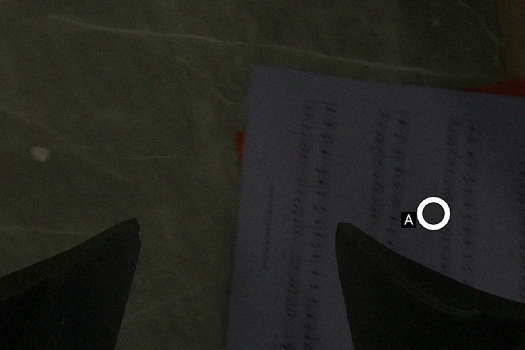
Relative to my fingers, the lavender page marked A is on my right.
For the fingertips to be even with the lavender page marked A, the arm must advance 7.2 centimeters.
